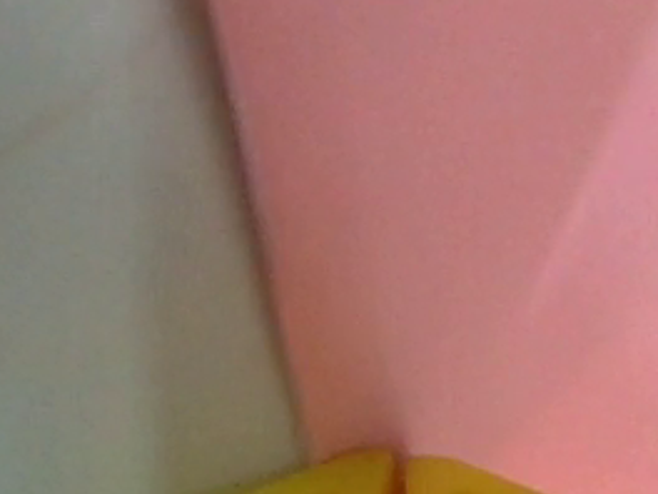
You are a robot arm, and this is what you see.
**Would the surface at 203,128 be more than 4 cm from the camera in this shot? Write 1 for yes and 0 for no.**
1

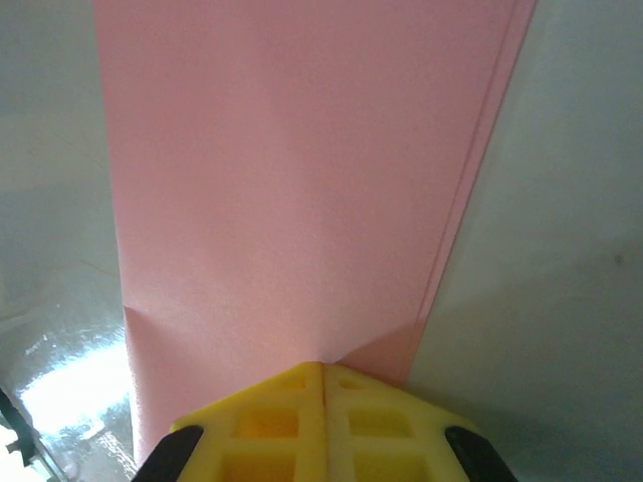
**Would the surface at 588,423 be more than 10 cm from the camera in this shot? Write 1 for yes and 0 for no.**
0

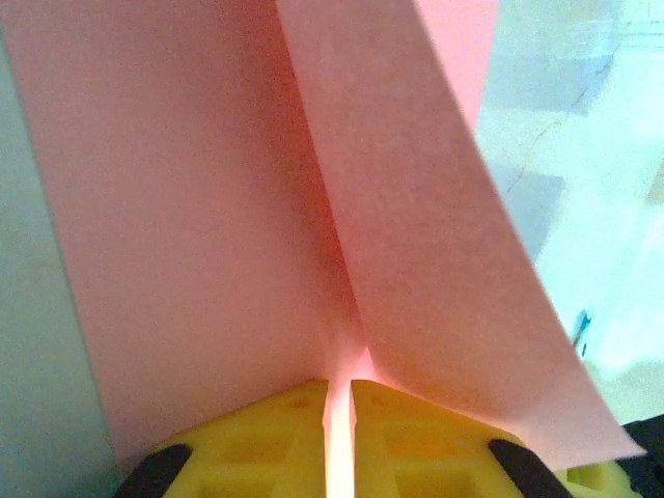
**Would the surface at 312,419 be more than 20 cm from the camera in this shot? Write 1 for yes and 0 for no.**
0

